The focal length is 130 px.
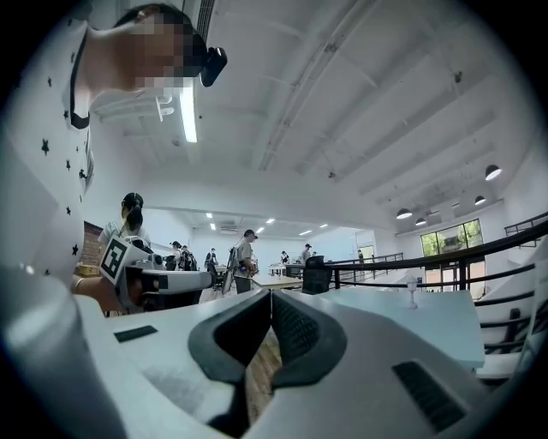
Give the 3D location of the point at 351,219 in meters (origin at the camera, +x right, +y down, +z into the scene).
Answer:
(2.645, -0.134, 4.053)

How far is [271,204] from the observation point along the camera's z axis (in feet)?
10.218

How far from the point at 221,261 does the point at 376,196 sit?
282.50 inches

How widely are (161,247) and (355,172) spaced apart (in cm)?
665.2

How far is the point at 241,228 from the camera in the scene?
18.673 ft

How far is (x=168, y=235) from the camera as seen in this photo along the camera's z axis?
3.829 metres

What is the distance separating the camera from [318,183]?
378.6 centimetres

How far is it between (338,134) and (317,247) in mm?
4343

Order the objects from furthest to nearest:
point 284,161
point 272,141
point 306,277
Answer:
point 284,161, point 272,141, point 306,277

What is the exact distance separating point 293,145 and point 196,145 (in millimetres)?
2036

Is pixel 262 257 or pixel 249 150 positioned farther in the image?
pixel 262 257

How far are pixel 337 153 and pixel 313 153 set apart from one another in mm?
652

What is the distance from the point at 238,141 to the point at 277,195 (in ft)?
5.075

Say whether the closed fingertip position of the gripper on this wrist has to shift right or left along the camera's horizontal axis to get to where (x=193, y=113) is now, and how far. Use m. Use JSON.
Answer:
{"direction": "left", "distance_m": 0.995}

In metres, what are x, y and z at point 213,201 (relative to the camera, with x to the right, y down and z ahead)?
(-1.320, -0.495, 2.641)

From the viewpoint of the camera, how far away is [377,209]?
4816mm

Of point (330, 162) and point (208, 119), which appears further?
point (330, 162)

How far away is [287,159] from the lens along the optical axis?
3062 millimetres

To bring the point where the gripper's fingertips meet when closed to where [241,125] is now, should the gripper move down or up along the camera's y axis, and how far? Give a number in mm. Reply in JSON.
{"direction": "up", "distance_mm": 1848}

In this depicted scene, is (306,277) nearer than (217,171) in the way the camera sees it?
Yes

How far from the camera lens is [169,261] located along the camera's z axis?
212.8cm

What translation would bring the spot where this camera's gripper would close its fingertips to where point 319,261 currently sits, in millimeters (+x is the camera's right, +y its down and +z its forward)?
(610, 452, 1520)

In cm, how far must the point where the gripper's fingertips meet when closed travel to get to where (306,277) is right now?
185.3

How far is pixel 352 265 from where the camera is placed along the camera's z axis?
53.95 inches

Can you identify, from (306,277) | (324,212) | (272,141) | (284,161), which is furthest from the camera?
(324,212)

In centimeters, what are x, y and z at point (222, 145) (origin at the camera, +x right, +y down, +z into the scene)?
(-109.6, -165.2, 237.1)

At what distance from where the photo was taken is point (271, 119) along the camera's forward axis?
6.028 ft
